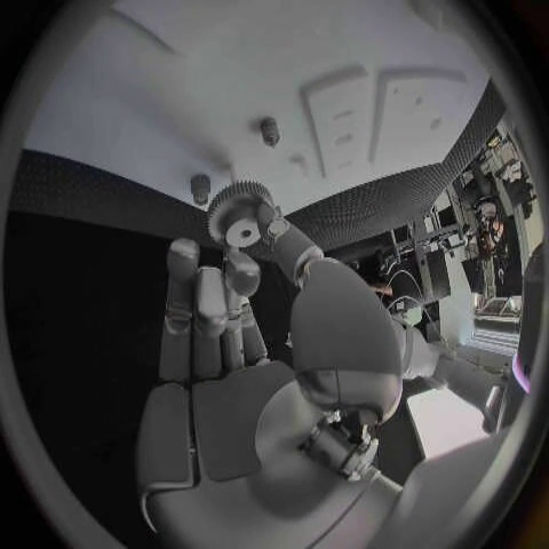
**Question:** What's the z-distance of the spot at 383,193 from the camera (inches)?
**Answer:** Around 9.8in.

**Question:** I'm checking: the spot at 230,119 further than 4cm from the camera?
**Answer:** Yes.

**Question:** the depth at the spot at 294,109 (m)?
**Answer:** Around 0.095m.

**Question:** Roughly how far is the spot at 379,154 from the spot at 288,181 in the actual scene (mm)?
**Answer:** Around 125mm.

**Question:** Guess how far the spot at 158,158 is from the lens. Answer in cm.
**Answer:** Around 10.3cm.

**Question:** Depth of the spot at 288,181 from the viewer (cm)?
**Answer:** Around 18.6cm.

